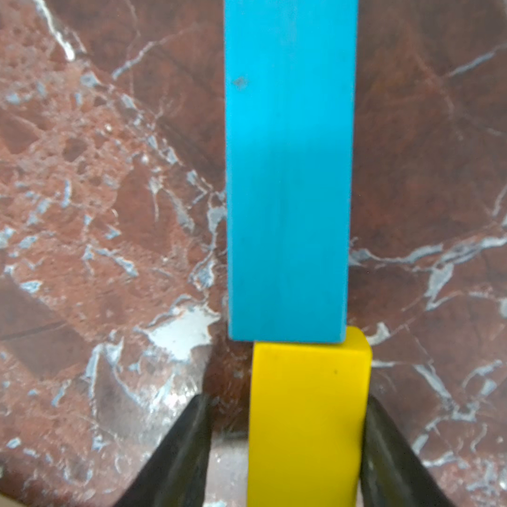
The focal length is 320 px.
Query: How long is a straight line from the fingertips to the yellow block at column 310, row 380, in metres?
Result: 0.022
